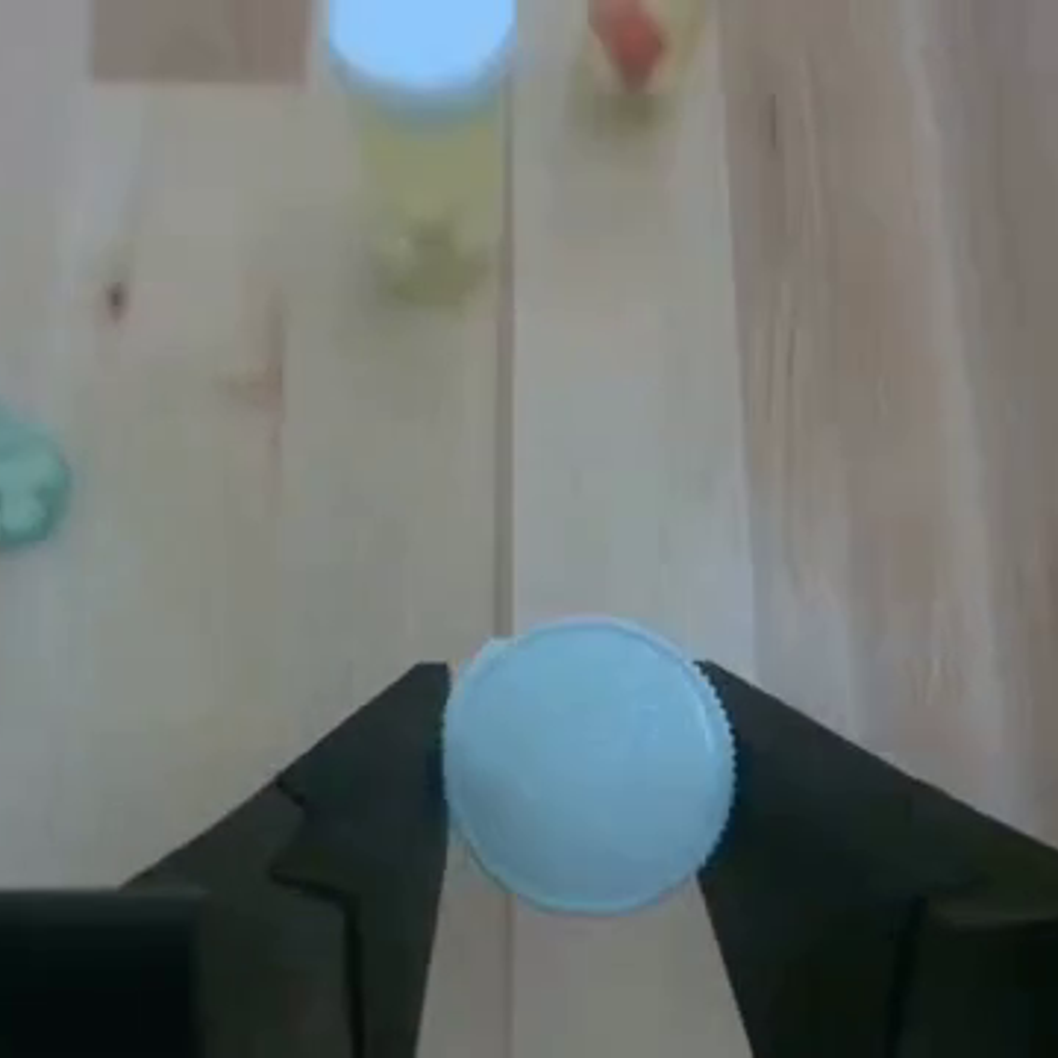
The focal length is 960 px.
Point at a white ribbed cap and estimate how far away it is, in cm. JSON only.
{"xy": [421, 48], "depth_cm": 13.0}
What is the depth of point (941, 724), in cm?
17.2
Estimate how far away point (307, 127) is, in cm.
20.0
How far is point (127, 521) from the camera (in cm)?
17.9
